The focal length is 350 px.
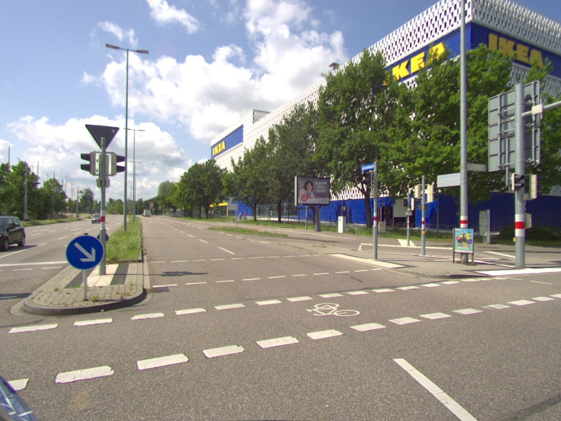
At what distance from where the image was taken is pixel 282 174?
46071 millimetres

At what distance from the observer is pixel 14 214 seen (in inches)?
2370

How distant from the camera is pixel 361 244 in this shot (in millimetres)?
26343

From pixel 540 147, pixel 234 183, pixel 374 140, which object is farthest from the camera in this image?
pixel 234 183

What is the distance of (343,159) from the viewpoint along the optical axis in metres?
34.1

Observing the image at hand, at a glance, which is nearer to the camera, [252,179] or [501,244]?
[501,244]

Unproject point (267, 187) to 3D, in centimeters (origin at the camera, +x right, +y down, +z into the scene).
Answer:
(-212, -369, 5858)

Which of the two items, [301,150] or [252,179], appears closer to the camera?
[301,150]

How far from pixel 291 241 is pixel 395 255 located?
1058 centimetres

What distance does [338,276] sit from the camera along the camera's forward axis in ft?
34.8

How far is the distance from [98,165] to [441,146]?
25.1 metres

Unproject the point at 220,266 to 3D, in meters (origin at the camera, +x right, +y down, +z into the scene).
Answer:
(-2.21, 2.02, 12.90)

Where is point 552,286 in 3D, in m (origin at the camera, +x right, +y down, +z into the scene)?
(7.26, 1.98, 9.49)

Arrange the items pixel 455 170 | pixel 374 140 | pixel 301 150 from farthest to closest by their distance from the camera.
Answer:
1. pixel 301 150
2. pixel 374 140
3. pixel 455 170

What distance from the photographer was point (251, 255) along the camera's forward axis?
1663cm

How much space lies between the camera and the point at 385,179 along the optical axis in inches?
1188

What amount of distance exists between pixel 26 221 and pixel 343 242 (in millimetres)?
57661

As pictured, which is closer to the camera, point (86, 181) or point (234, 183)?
point (86, 181)

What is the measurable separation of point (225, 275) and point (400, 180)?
22.8 meters

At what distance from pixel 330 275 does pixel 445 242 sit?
2392 cm

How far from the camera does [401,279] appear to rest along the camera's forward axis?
10.1 meters

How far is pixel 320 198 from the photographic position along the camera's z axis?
3520 cm

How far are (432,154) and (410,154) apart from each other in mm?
2473
